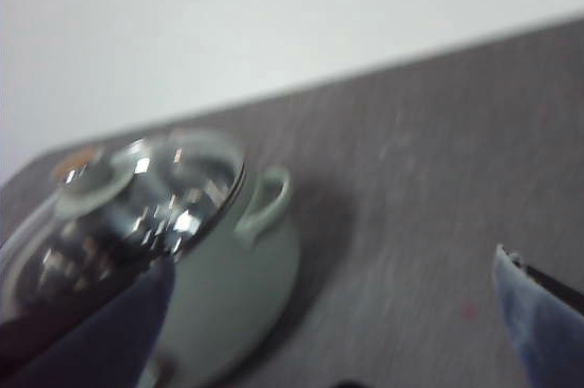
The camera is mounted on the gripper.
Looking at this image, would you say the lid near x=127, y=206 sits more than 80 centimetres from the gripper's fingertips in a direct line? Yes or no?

No

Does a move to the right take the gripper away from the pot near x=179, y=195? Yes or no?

Yes

